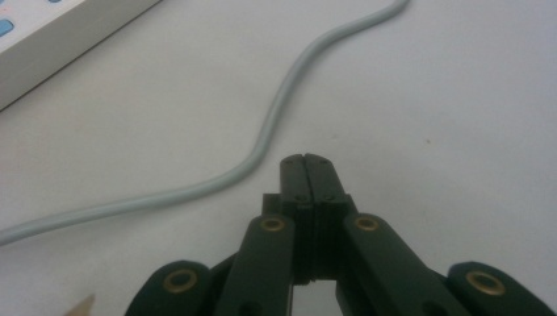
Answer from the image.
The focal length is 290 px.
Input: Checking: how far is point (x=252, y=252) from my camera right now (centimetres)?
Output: 6.2 centimetres
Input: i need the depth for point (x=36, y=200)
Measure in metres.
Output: 0.152 metres
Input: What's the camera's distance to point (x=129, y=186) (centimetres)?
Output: 15.7 centimetres
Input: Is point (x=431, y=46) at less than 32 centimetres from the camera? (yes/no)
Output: yes
